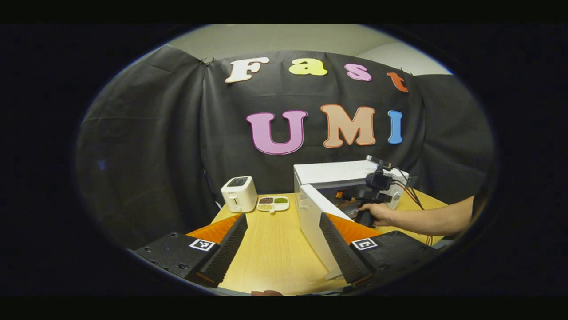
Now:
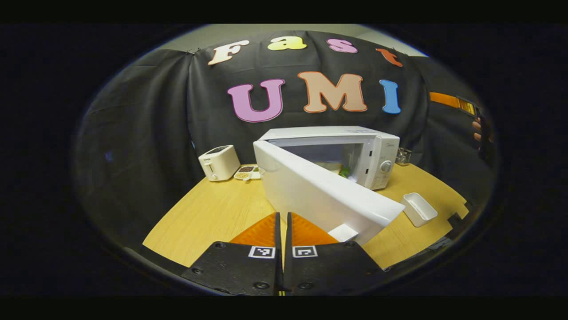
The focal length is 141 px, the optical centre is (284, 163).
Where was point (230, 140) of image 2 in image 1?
[245, 170]
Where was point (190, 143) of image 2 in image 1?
[202, 170]
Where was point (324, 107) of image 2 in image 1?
[340, 142]
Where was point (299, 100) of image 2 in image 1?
[318, 134]
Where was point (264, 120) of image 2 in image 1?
[283, 153]
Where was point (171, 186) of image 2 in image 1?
[184, 214]
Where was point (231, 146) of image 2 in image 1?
[251, 178]
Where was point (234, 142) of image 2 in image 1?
[251, 172]
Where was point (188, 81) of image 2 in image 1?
[202, 98]
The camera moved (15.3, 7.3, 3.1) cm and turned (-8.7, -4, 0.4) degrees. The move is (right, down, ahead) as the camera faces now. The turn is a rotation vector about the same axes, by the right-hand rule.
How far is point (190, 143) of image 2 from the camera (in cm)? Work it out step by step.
Same point in image 1: (202, 170)
Lens distortion: too large to triangulate
Estimated depth ≈ 72.3 cm
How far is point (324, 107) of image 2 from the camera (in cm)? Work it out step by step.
Same point in image 1: (340, 142)
Lens distortion: too large to triangulate
Estimated depth ≈ 64.4 cm
